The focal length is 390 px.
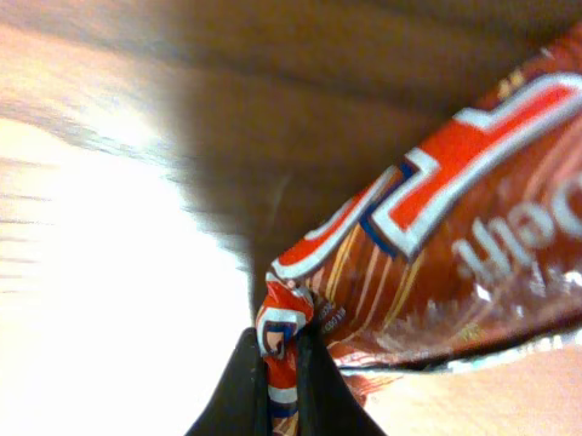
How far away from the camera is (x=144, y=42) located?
69 millimetres

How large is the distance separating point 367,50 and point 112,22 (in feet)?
0.15

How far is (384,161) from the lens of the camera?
0.284ft

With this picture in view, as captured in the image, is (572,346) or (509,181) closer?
(509,181)

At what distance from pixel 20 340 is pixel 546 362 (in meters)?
0.15

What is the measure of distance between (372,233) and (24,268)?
8.2cm

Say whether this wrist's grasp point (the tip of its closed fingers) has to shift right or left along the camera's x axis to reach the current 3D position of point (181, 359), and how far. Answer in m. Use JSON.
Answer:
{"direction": "left", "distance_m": 0.025}

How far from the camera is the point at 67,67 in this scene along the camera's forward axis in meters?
0.07

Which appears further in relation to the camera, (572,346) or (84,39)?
(572,346)

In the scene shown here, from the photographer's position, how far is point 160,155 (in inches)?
3.11

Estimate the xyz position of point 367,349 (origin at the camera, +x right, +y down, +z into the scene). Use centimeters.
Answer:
(2.0, 3.5, 10.4)

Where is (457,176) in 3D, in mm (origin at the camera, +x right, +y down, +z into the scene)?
(35, -9, 83)

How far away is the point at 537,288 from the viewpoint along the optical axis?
3.70 inches

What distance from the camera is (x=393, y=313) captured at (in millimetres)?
98

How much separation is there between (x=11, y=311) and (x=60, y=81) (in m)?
0.06

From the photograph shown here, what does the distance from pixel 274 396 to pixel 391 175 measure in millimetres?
51

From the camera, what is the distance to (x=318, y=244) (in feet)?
0.30

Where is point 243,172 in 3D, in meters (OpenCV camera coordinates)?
(-0.010, -0.010, 0.082)

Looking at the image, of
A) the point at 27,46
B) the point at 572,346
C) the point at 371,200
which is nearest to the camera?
the point at 27,46

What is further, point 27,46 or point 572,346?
point 572,346

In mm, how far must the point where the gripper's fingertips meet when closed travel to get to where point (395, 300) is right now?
34

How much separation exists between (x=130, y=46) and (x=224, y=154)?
0.03m

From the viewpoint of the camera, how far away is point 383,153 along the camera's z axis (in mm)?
85

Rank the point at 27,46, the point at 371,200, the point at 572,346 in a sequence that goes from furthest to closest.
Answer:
the point at 572,346 → the point at 371,200 → the point at 27,46

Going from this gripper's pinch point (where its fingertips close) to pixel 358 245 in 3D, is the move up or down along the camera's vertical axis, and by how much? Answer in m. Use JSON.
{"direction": "up", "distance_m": 0.028}

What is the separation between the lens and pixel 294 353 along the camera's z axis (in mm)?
77

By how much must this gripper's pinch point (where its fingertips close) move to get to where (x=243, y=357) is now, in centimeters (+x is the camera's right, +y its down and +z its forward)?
(-0.4, -0.8, -2.0)
